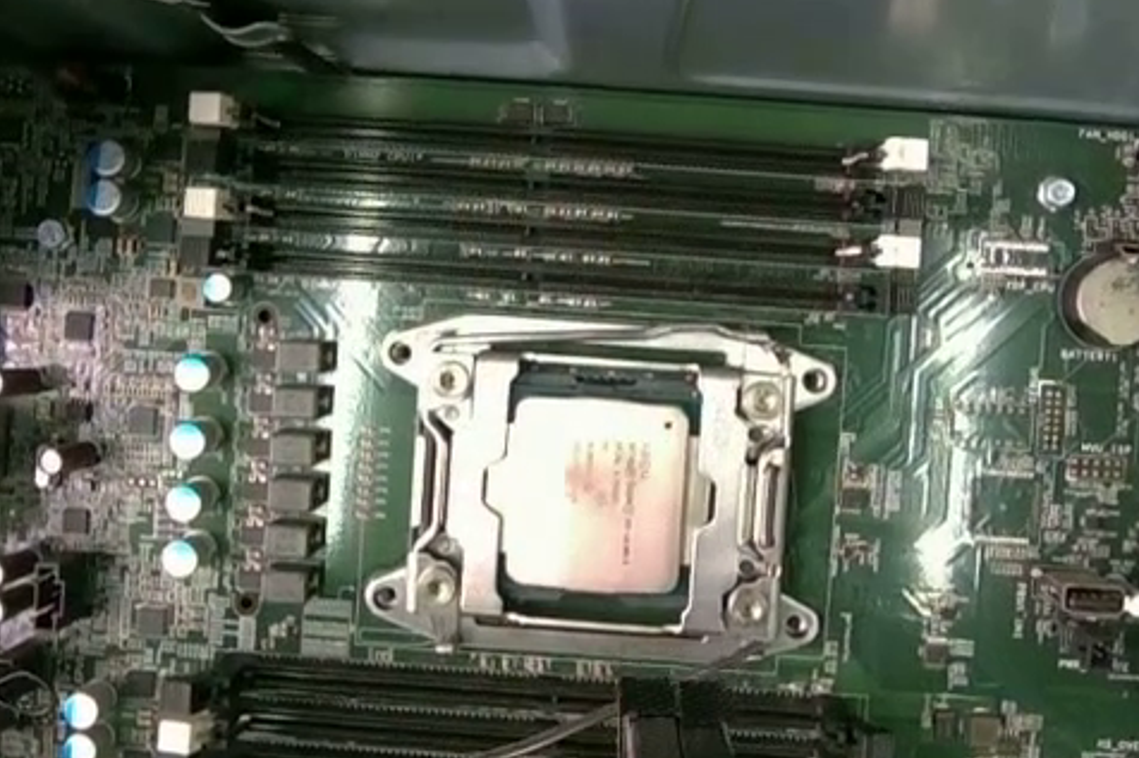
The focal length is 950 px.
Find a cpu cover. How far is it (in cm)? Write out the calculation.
Location: (759, 498)
Edges: (415, 478), (785, 503)
Apparent span = √((785 − 415)² + (503 − 478)²) = 371 px
True span ≈ 8.3 cm
Distance from the camera = focal length × true span ÷ apparent span = 950 × 8.3 ÷ 371 = 21.3 cm
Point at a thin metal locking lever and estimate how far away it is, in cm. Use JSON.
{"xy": [496, 754], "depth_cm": 21.0}
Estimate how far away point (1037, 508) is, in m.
0.215
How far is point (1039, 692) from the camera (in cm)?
21.5
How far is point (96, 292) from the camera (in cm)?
21.7
